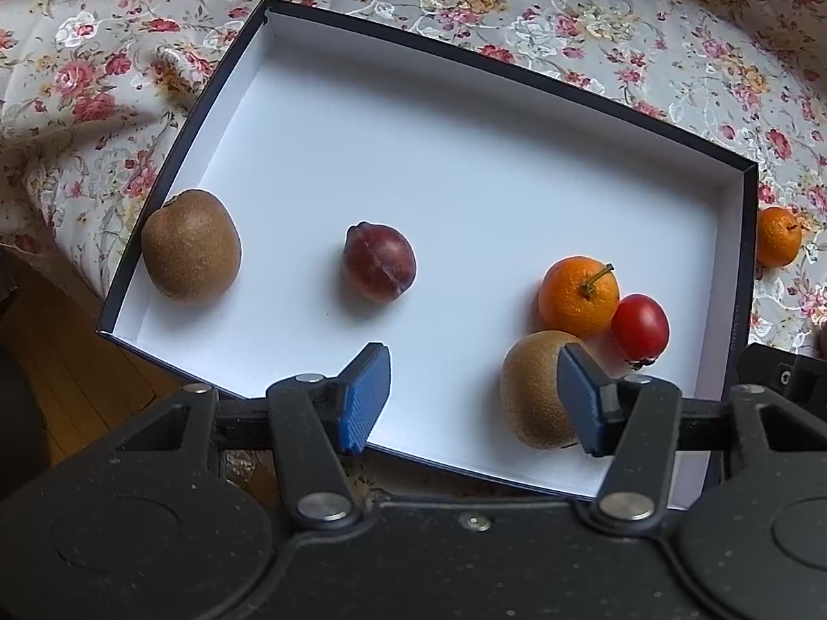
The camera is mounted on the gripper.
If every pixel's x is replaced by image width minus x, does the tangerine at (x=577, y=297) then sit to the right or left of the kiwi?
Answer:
left
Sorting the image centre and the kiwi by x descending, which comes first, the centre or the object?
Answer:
the centre
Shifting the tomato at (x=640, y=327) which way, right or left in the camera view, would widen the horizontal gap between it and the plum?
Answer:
right
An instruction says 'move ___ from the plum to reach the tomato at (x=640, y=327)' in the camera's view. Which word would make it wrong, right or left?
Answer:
left
